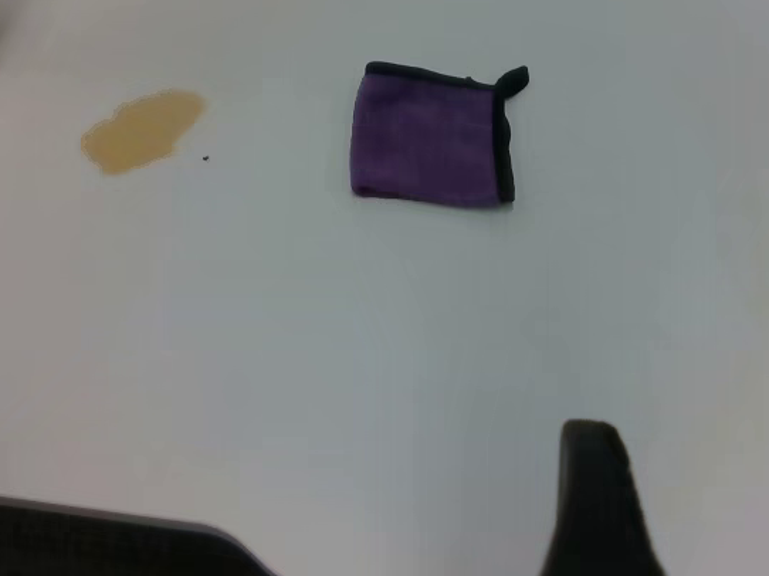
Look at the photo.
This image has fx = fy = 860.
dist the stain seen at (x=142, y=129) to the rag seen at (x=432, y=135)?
Roughly 7.9 in
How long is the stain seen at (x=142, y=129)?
Roughly 3.5 in
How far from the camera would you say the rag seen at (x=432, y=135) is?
Roughly 23.9 in
